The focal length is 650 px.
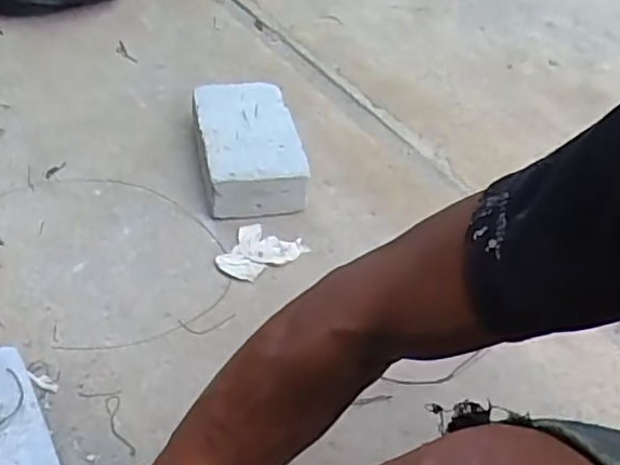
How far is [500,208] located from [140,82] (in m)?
0.825

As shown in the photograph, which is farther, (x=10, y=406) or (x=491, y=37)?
(x=491, y=37)

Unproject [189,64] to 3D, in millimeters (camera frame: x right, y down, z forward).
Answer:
(-201, -280, 1078)

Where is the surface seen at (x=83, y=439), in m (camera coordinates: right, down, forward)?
(-0.213, 0.195, 0.592)

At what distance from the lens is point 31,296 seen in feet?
2.290

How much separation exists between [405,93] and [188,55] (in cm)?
36.6

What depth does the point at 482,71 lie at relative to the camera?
114.2cm

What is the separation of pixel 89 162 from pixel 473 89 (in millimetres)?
633

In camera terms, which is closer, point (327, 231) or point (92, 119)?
point (327, 231)

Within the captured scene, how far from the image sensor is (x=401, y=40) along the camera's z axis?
1.176 meters

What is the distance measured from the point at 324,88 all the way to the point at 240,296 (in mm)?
462

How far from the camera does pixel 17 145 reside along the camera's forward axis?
86.4 cm

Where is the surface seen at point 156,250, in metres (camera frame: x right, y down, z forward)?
(-0.185, 0.021, 0.767)

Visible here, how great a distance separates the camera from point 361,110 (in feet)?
3.367

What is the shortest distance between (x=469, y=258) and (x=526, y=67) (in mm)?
909

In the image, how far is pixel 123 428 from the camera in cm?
60.4

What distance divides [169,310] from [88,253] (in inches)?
5.25

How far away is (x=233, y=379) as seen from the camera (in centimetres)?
38.5

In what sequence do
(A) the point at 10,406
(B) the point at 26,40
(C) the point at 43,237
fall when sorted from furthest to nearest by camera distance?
(B) the point at 26,40, (C) the point at 43,237, (A) the point at 10,406

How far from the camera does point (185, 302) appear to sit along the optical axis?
2.362 feet

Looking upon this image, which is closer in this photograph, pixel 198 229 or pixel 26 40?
pixel 198 229

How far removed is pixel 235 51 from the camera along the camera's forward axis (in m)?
1.097

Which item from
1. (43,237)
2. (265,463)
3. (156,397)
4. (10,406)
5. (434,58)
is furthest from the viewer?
(434,58)
